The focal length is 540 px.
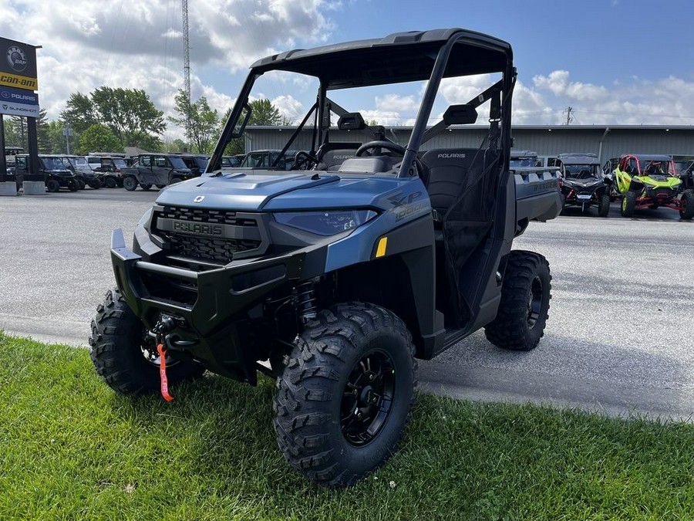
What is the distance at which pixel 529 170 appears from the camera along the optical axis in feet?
14.2

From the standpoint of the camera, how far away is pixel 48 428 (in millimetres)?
2979

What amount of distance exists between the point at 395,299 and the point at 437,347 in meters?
0.41

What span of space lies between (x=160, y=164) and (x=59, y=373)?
24.5 metres

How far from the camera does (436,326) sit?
3.01m

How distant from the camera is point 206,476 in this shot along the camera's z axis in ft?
8.43

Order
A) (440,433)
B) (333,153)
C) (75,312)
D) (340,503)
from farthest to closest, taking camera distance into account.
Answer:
(75,312)
(333,153)
(440,433)
(340,503)

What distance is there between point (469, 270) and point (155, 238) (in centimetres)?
199

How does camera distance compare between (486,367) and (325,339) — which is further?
(486,367)

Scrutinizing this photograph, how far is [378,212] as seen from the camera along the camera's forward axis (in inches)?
98.7

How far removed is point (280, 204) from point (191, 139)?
80.7 m

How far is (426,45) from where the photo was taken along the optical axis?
9.57 feet

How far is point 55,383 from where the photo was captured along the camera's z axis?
3.52 metres

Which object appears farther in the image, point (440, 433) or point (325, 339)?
point (440, 433)

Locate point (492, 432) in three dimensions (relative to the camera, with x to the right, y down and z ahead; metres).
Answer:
(0.78, 0.93, 2.92)

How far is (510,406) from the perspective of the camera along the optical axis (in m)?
3.25

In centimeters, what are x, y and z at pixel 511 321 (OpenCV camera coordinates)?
(125, 46, 410)

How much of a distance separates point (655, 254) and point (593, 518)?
8165 millimetres

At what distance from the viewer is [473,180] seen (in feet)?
11.8

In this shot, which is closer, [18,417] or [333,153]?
[18,417]

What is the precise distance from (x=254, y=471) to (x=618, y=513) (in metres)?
1.63

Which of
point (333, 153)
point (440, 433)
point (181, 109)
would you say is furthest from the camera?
point (181, 109)

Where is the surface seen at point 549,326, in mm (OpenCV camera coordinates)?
(1897, 621, 5066)
